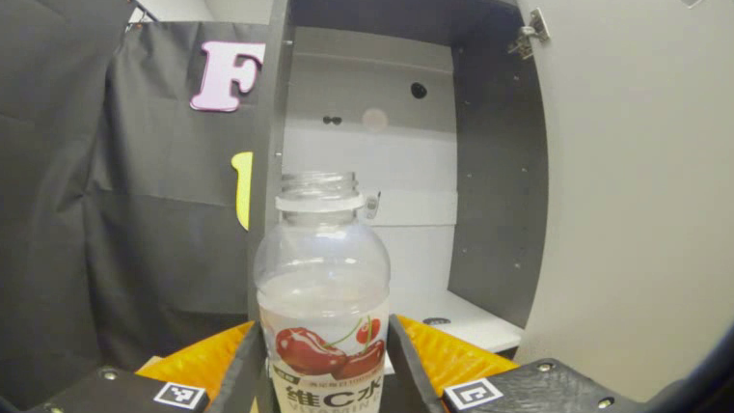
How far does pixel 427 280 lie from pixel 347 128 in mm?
401

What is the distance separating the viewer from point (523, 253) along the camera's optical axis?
1.395ft

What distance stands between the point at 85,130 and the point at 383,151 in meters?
0.961

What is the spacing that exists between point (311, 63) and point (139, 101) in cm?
74.1

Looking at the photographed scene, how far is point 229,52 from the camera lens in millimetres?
989

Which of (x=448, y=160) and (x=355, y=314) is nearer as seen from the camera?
(x=355, y=314)

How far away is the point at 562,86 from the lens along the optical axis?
1.068 ft

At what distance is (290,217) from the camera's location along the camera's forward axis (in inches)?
4.87

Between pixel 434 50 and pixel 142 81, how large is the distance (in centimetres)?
101.5

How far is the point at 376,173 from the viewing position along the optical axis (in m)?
0.604

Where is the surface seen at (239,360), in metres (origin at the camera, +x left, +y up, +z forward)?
(0.048, -0.074, 0.104)

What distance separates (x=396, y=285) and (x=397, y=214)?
0.556 feet

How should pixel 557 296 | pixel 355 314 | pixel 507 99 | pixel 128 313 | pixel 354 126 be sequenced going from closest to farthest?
pixel 355 314, pixel 557 296, pixel 507 99, pixel 354 126, pixel 128 313

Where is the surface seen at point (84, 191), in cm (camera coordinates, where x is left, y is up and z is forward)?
(90.0, 0.7, 68.5)

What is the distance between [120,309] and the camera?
719 millimetres

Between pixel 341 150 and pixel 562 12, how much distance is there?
1.577 ft

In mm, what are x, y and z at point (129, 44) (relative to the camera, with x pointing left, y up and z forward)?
(934, 695, 786)

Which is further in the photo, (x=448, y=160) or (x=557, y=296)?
(x=448, y=160)

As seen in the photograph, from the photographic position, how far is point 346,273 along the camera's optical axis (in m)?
0.122

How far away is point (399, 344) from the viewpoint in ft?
0.421

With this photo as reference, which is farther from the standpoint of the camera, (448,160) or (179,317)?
(179,317)

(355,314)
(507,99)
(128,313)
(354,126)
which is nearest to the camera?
(355,314)

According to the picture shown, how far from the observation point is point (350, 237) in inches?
5.01
